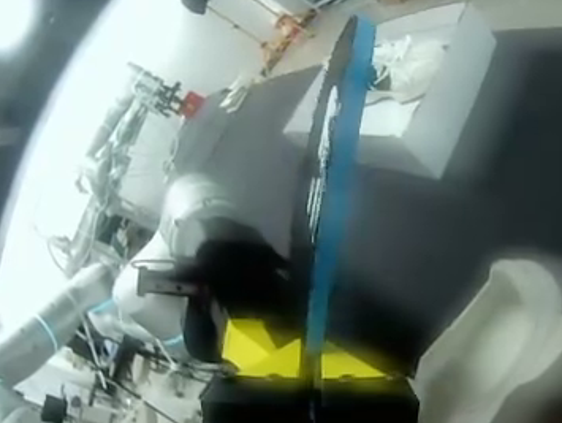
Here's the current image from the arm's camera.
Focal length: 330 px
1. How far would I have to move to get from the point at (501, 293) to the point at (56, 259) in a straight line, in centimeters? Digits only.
211.4
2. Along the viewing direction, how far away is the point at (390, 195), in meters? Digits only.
0.506
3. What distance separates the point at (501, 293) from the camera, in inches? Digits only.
8.7
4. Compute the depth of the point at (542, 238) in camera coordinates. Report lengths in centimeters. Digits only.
27.1
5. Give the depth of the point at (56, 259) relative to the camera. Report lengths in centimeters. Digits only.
166.3
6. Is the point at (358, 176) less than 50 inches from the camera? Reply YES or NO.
YES.
